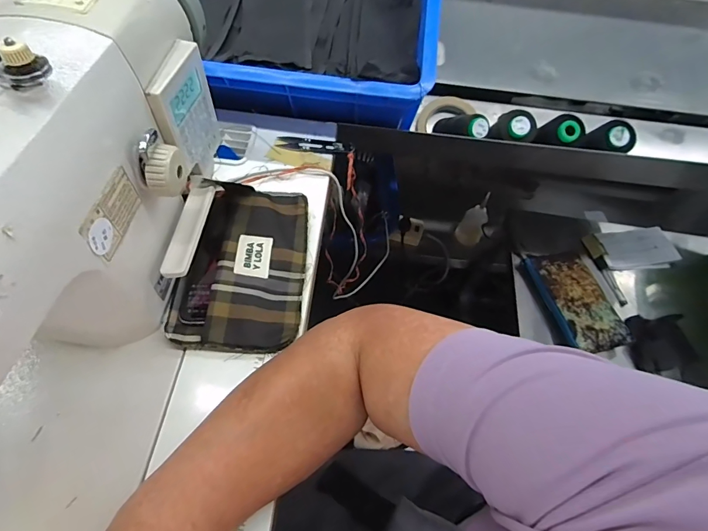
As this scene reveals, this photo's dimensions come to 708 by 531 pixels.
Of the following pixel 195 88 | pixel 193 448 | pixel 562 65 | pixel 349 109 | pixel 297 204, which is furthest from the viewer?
pixel 562 65

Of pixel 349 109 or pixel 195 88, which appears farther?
pixel 349 109

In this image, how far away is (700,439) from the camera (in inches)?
6.50

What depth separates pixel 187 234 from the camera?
363 mm

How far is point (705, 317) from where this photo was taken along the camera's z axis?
2.591 feet

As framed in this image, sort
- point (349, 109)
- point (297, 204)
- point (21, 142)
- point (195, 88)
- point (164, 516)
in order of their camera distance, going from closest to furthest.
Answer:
1. point (21, 142)
2. point (164, 516)
3. point (195, 88)
4. point (297, 204)
5. point (349, 109)

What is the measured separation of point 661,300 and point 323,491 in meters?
0.788

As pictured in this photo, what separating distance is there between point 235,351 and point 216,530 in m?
0.143

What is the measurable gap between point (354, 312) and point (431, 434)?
0.110 metres

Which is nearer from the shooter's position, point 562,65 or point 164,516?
point 164,516

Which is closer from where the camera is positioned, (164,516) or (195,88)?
(164,516)

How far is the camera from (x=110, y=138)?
280 millimetres

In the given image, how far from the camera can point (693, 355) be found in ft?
2.261

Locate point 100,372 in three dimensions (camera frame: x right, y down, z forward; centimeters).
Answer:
(-23.0, 9.7, 36.3)

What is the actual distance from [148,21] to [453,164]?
0.919 meters

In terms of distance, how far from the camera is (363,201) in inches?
39.59

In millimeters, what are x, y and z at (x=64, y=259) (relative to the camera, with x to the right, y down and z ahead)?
(-178, -3, 245)

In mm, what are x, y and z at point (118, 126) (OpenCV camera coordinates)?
(-169, -100, 287)

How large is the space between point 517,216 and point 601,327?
294 millimetres

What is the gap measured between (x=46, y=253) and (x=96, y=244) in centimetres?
4.4

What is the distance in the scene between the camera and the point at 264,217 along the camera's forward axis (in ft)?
1.486

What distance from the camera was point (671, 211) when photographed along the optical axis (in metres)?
1.190

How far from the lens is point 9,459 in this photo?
317mm
